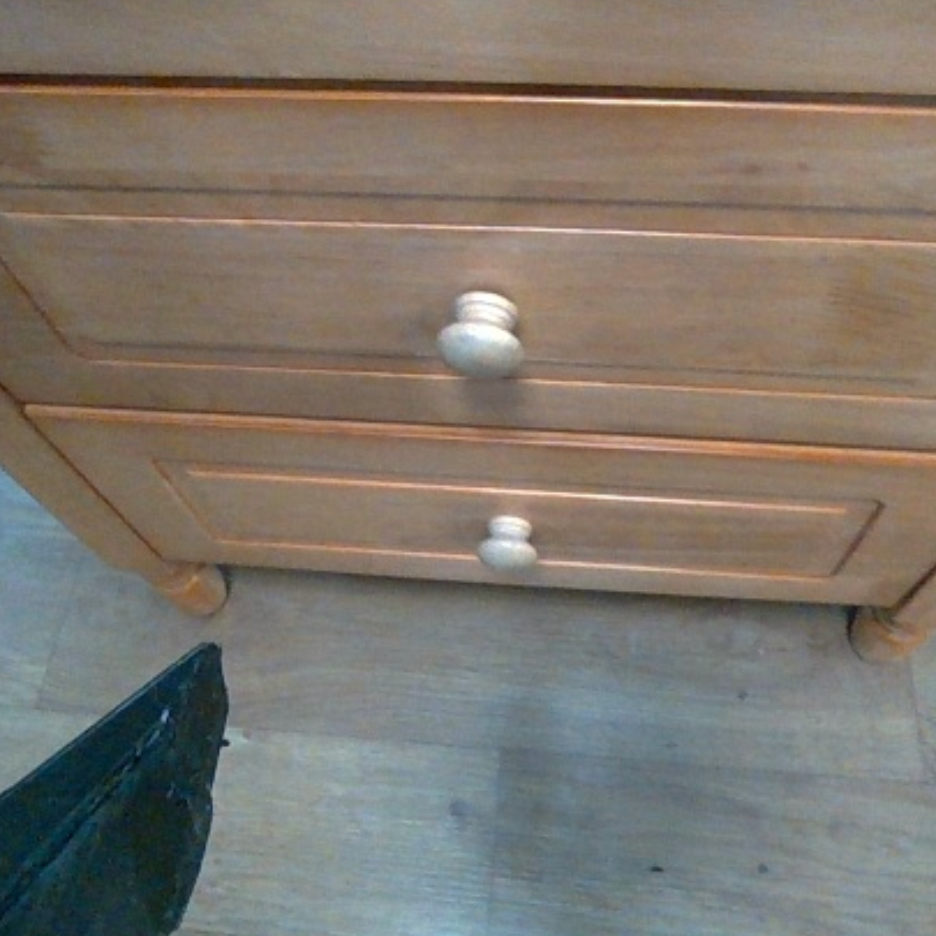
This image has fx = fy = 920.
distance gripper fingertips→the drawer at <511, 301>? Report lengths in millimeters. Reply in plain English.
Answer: Roughly 178mm.
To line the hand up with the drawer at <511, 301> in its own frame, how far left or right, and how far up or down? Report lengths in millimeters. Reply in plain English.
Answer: You'd move 9mm to the left and 23mm down.
